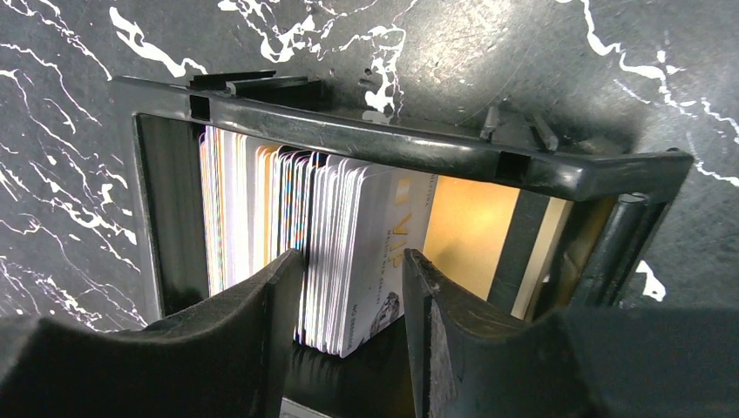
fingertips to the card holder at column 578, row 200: 0.084 m
